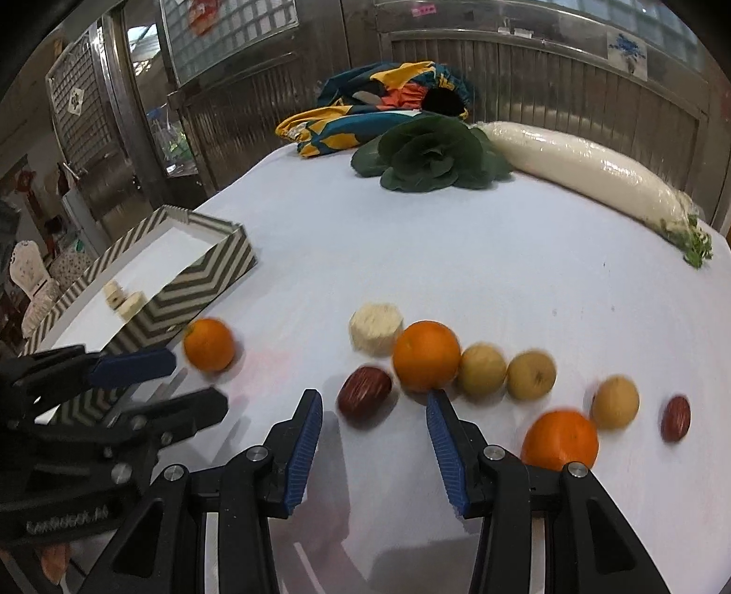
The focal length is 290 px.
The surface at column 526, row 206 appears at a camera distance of 24.0 centimeters.
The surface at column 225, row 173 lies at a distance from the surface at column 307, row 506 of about 114.8 centimeters.
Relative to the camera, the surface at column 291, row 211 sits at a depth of 28.3 centimeters.
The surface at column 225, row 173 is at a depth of 95.1 centimeters.
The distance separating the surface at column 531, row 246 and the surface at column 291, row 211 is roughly 22.6 centimeters.
